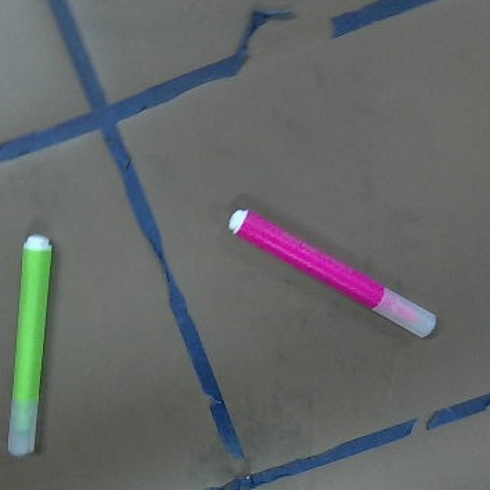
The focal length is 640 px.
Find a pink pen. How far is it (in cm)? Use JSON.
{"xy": [248, 226], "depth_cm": 36.0}
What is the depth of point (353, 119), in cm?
35.9
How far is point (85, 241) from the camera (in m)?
0.37
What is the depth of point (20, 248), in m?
0.37
